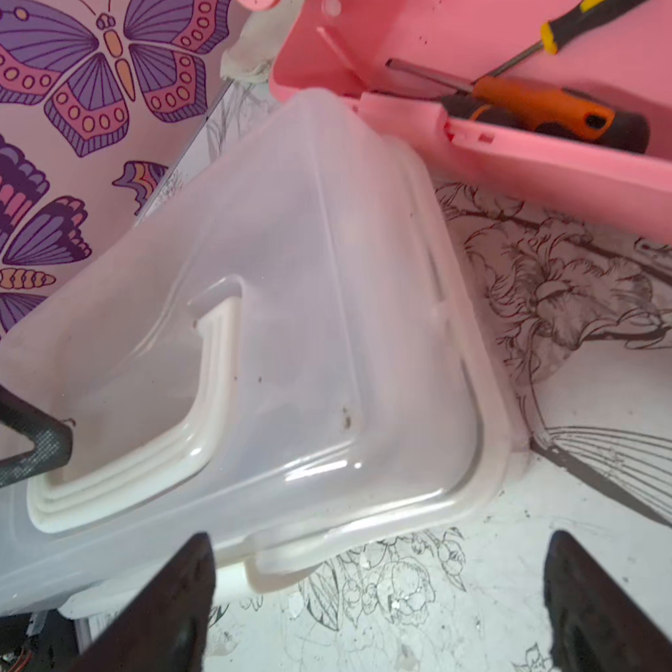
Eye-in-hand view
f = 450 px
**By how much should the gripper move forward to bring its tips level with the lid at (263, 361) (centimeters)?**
5.9

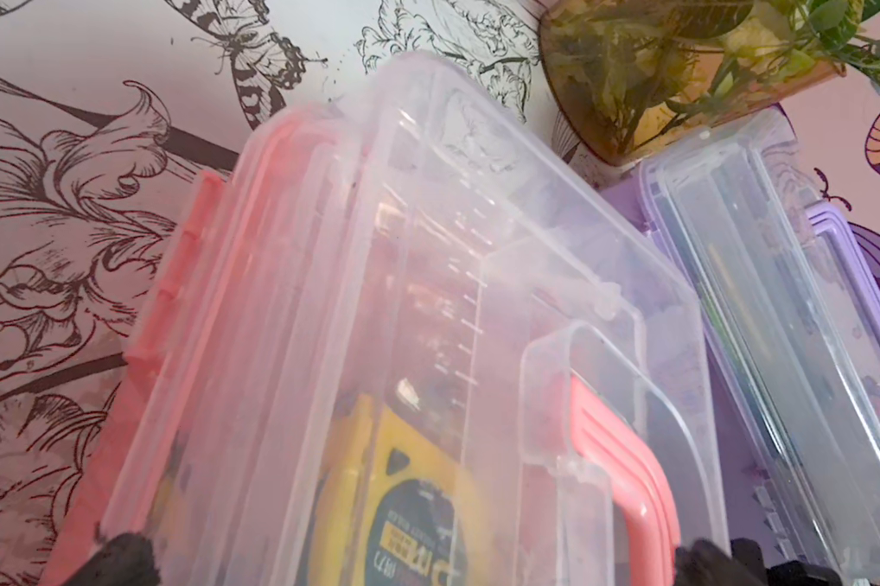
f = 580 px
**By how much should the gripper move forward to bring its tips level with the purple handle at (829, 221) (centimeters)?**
27.9

